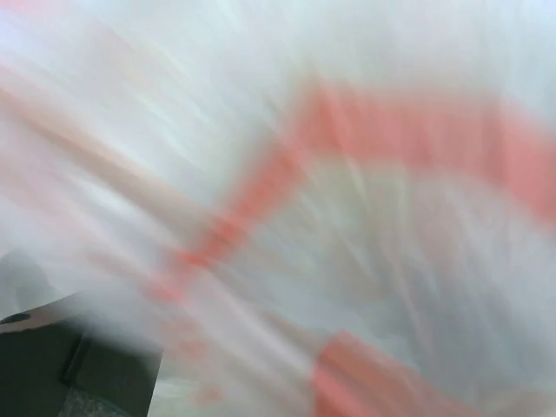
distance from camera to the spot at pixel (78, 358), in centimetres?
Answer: 7.3
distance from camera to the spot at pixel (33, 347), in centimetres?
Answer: 6.0
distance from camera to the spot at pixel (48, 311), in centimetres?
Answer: 8.1
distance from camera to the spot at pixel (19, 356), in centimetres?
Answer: 5.7
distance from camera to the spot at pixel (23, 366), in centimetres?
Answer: 5.8
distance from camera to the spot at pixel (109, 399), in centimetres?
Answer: 8.7
